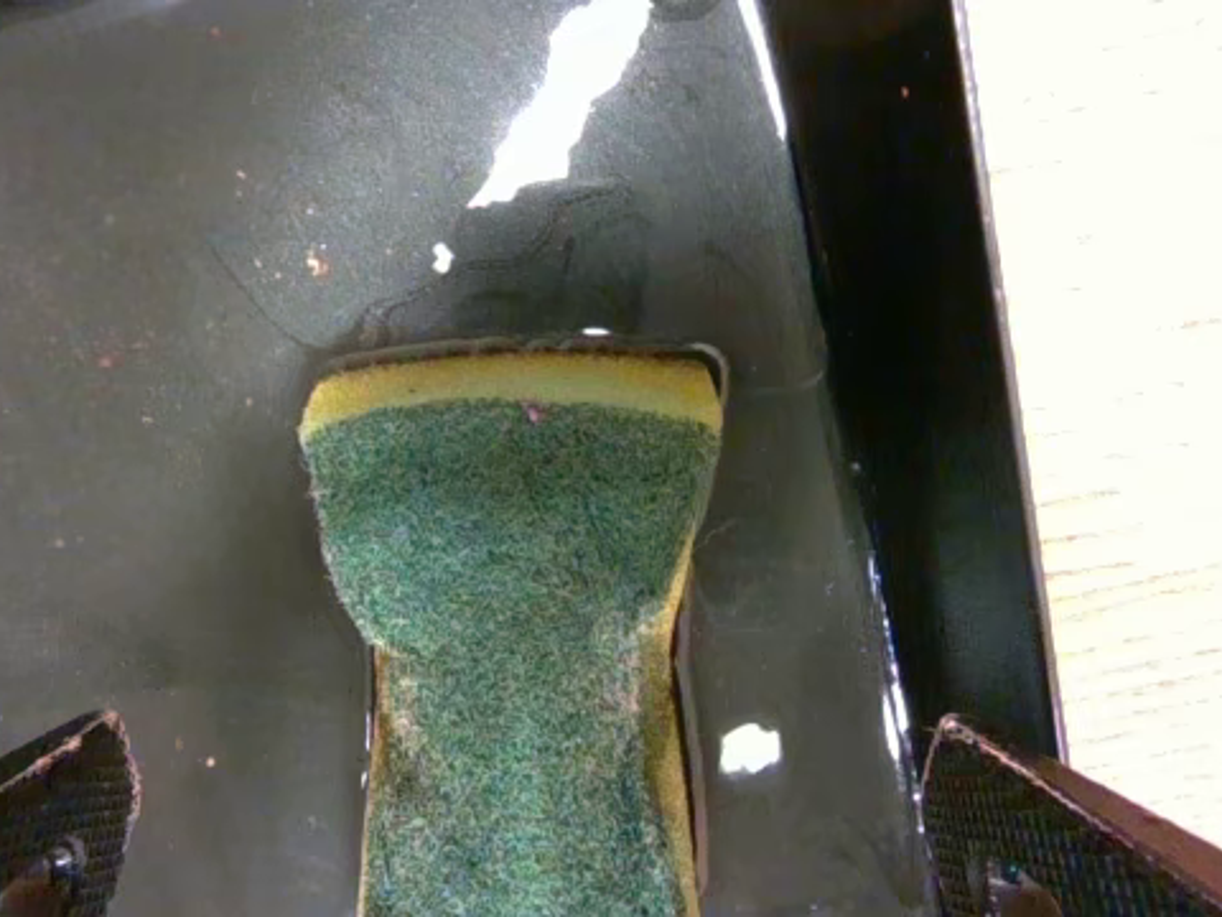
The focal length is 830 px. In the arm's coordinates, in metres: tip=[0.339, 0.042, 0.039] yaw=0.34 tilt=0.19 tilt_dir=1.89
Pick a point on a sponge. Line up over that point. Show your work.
Sponge: at (520, 612)
Spot straight below the gripper: (523, 705)
Error right in the image ≈ 0.000 m
Error up in the image ≈ 0.012 m
Image right, in the arm's axes = (cos(yaw), sin(yaw)) = (cos(0.34), sin(0.34)) = (0.943, 0.333)
Image up, in the arm's axes = (-sin(yaw), cos(yaw)) = (-0.333, 0.943)
Move = error right × image right + error up × image up = 0.000 × (0.943, 0.333) + 0.012 × (-0.333, 0.943) = (-0.004, 0.011) m
Goal = tip + move = (0.339, 0.042) + (-0.004, 0.011) = (0.335, 0.053) m
Distance to move = √((-0.004)² + 0.011²) = 0.012 m
Already lined up (within 0.02 m)? 0.012 < 0.02, so yes
